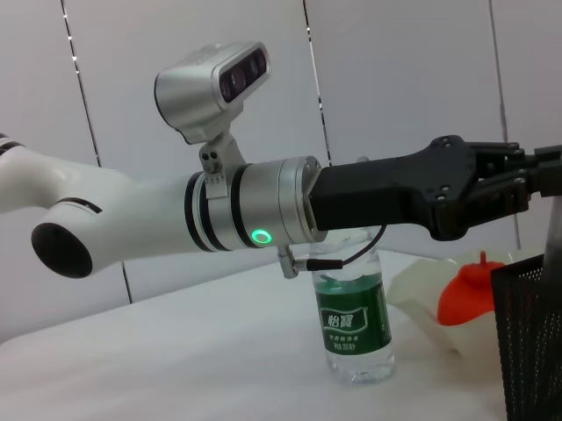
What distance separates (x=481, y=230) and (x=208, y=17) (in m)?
0.56

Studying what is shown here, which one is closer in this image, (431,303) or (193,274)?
(431,303)

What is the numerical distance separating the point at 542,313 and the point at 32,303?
28.96 inches

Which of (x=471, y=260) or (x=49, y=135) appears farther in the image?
(x=49, y=135)

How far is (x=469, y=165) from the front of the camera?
12.61 inches

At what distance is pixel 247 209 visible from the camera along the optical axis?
358 mm

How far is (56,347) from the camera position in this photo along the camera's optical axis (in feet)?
2.31

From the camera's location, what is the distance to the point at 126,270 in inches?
34.31

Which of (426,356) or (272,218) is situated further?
(426,356)

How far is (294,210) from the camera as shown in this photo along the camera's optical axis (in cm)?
34.7

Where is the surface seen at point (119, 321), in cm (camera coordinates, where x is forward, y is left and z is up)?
(77.0, 24.0, -15.8)

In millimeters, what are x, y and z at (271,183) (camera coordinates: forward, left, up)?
(356, 10, 19)

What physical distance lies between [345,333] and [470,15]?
434 millimetres

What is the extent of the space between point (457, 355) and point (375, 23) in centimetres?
53.7

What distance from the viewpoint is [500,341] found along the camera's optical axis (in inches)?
13.34

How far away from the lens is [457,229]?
0.31 m

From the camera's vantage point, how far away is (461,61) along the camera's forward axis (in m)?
0.68
